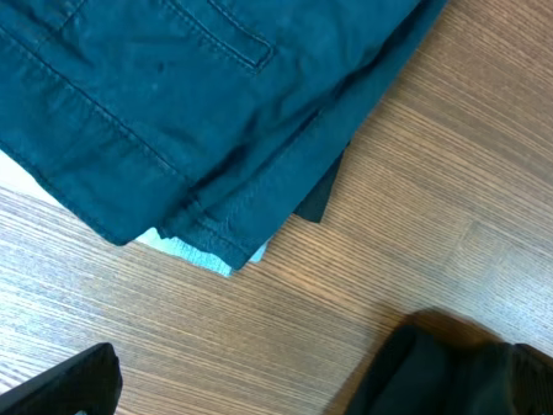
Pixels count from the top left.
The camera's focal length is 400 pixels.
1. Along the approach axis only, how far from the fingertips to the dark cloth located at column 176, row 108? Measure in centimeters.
Approximately 9.4 centimeters.
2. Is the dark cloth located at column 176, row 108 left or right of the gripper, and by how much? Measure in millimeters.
Left 56 millimeters.
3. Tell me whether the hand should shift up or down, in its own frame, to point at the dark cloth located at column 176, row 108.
Up.
